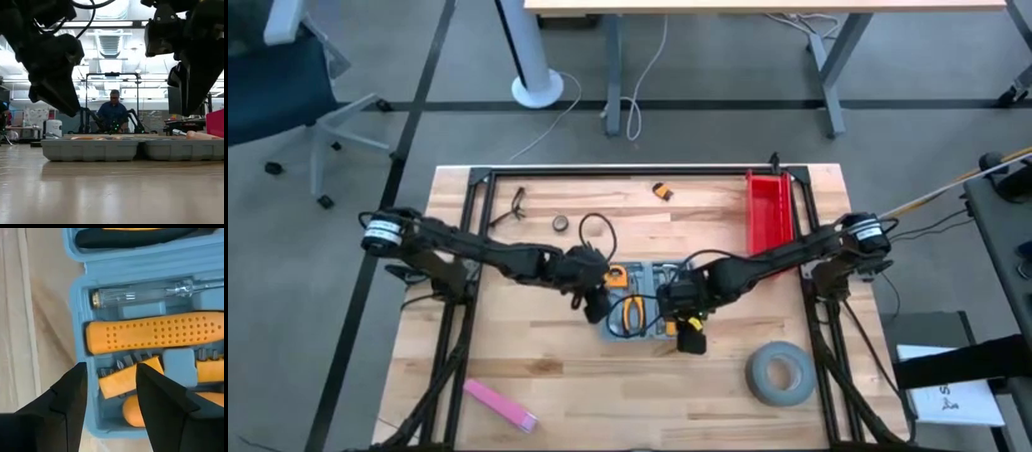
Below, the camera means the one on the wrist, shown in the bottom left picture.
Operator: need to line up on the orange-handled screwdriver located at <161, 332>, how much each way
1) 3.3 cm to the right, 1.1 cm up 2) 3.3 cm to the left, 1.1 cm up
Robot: 1
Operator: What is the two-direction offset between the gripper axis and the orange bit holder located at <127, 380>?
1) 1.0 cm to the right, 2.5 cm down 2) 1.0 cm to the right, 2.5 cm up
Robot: 1
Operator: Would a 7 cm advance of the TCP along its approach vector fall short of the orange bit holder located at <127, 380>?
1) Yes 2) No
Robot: 2
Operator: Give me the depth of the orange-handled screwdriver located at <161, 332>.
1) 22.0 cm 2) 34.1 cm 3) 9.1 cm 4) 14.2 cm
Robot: 4
